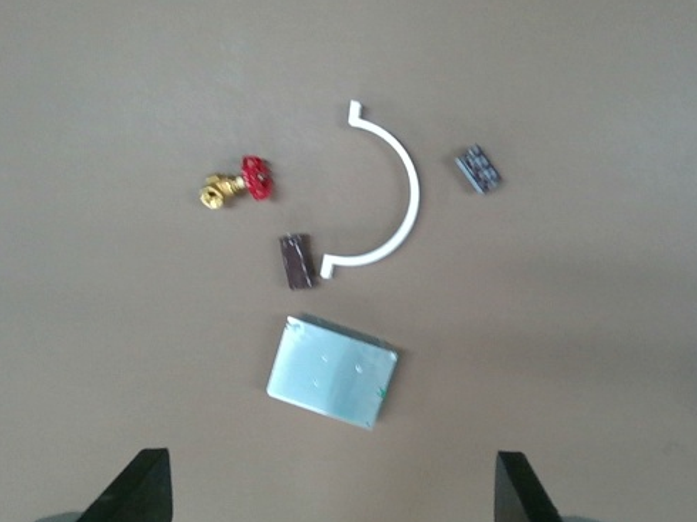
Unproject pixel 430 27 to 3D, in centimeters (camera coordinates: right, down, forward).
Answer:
(8.9, -25.4, 60.1)

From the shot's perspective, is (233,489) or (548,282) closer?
(548,282)

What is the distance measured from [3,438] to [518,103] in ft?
2.547

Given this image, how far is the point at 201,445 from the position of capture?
2.318 feet

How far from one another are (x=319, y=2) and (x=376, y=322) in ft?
1.201

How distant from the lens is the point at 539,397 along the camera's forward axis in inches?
25.45

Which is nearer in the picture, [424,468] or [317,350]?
[317,350]

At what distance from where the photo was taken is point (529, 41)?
592 mm

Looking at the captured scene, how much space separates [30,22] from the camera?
2.139 feet

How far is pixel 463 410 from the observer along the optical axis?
660 mm

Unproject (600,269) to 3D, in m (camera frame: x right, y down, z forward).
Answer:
(0.288, 0.010, 0.617)

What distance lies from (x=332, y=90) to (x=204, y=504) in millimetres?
547

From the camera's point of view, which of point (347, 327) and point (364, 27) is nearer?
point (364, 27)

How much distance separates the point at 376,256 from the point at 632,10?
1.238ft

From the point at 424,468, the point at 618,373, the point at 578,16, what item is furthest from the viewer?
the point at 424,468

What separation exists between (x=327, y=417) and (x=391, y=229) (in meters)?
0.246

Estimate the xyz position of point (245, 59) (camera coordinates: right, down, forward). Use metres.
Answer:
(-0.116, -0.228, 0.629)

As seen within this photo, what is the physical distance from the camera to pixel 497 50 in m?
0.597

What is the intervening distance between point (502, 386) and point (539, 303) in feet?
0.356

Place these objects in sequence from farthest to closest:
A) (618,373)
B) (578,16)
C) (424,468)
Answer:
(424,468) > (618,373) > (578,16)

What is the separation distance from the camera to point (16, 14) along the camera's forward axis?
25.70 inches

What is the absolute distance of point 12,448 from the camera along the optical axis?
0.738 meters

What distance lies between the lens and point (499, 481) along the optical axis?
14.8 cm
